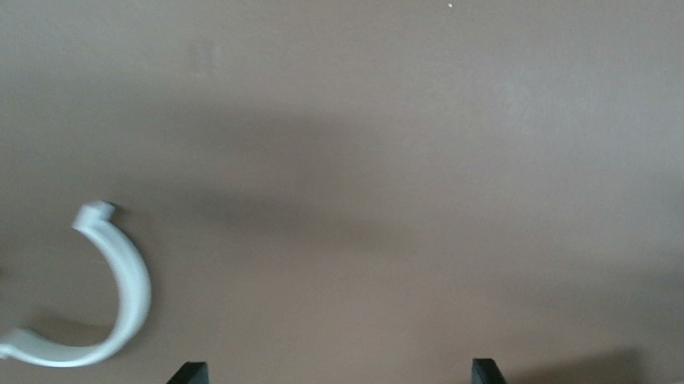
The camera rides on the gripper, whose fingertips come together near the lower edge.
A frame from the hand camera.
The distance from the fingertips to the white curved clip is 0.44 m.
